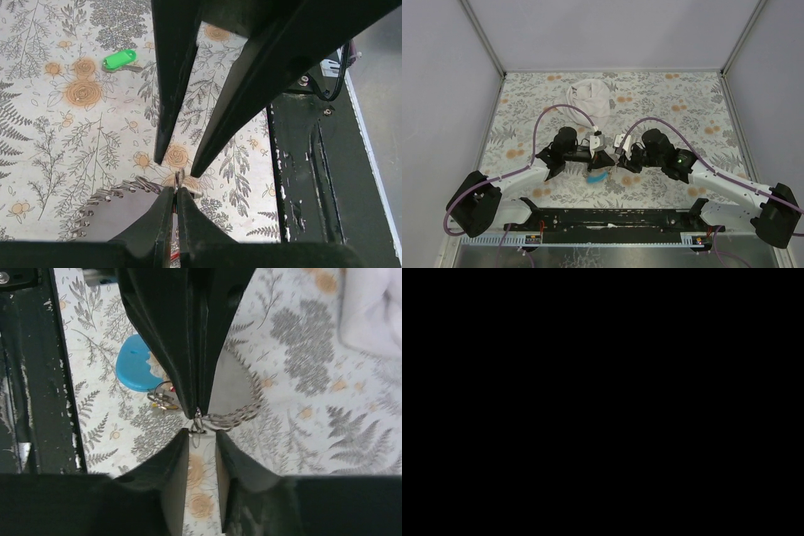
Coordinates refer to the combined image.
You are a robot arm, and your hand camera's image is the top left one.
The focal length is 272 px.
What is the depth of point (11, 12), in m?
0.38
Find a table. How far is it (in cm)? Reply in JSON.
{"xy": [12, 127], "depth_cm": 30.1}
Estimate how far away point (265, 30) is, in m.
0.09
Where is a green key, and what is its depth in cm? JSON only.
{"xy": [119, 59], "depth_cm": 35.5}
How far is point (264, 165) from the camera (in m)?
0.32
